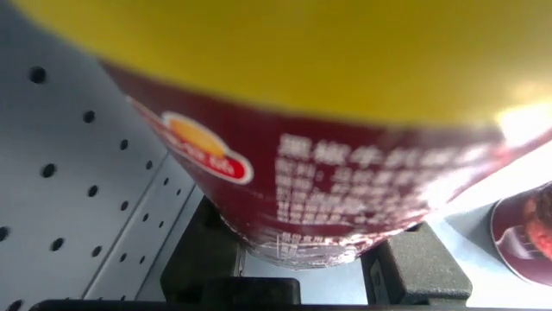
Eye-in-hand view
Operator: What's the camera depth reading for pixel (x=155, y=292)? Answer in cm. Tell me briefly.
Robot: Estimated at 18.8 cm.
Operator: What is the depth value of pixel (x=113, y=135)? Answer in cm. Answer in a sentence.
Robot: The depth is 12.4 cm.
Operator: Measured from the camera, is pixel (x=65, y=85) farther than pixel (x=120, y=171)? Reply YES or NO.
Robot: NO.
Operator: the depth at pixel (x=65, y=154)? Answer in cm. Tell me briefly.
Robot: Maybe 10.6 cm.
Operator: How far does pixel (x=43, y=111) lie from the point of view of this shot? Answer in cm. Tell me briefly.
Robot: 9.5 cm from the camera.
